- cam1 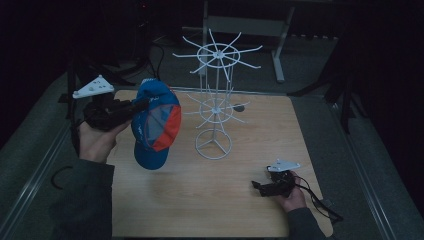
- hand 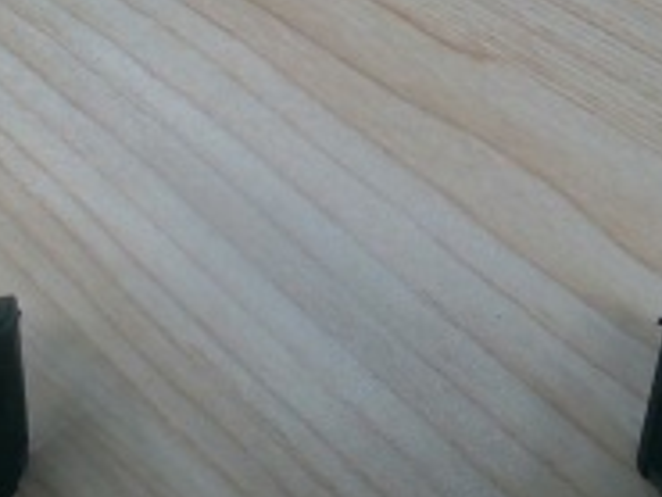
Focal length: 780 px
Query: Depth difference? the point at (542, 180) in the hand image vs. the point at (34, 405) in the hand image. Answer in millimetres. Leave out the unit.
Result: 27
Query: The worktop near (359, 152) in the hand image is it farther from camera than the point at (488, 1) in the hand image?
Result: no
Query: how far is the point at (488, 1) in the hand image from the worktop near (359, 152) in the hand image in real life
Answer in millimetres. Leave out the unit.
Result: 43
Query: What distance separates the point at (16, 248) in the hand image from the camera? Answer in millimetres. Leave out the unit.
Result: 116
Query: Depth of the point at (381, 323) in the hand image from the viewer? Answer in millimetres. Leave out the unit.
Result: 114
